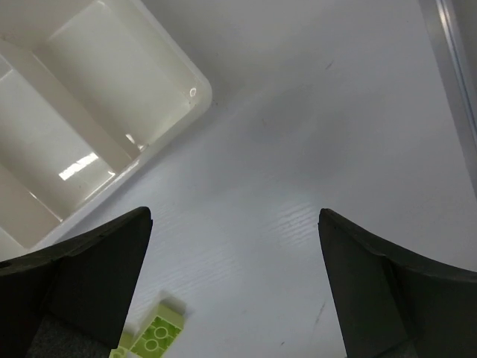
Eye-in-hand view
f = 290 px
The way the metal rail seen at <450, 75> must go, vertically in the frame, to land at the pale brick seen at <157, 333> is down.
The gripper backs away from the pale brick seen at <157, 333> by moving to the right.
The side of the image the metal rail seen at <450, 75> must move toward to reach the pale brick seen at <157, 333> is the left.
